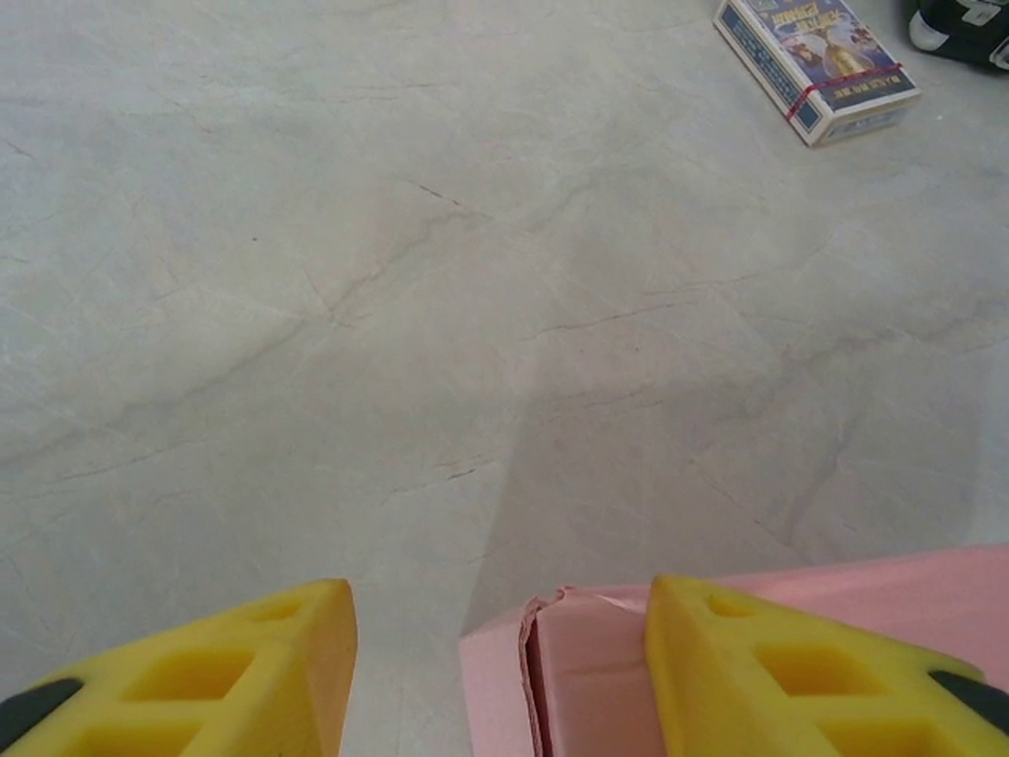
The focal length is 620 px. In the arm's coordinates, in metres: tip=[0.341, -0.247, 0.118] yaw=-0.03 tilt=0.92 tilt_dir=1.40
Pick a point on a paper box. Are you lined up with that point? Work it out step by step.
Paper box: at (591, 678)
Where the gripper would land if lowered straight down: (439, 647)
Error right in the picture ≈ 0.013 m
Error up in the picture ≈ -0.009 m
Picture right, in the arm's axes = (cos(yaw), sin(yaw)) = (cos(-0.03), sin(-0.03)) = (1.000, -0.030)
Picture up, in the arm's axes = (-sin(yaw), cos(yaw)) = (0.030, 1.000)
Move = error right × picture right + error up × picture up = 0.013 × (1.000, -0.030) + (-0.009) × (0.030, 1.000) = (0.013, -0.009) m
Goal = tip + move = (0.341, -0.247) + (0.013, -0.009) = (0.354, -0.256) m
Distance to move = √(0.013² + (-0.009)²) = 0.016 m
Lined up (within 0.02 m)? 0.016 < 0.02, so yes
